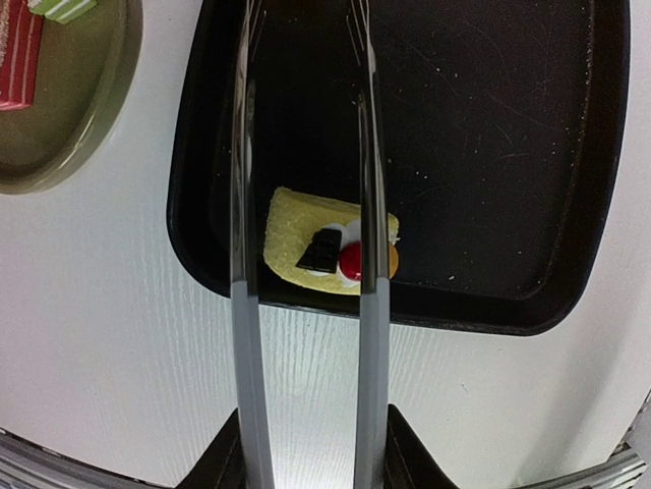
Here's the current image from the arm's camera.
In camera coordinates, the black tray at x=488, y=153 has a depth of 17.3 cm.
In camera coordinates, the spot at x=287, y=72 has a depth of 16.0 cm.
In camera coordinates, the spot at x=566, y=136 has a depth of 17.0 cm.
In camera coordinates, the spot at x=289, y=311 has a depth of 19.4 cm.
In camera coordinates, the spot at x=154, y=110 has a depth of 16.2 cm.
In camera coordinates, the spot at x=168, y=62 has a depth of 15.6 cm.
